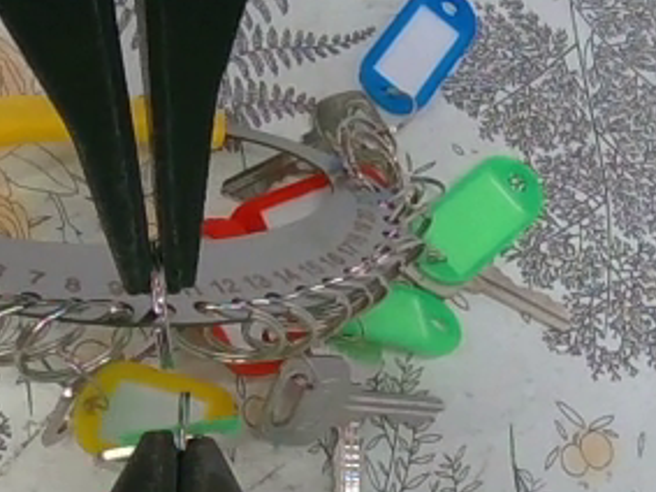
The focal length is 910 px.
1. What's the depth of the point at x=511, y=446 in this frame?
0.244 m
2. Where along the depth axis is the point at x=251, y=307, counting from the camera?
0.171 m
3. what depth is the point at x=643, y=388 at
0.263 m
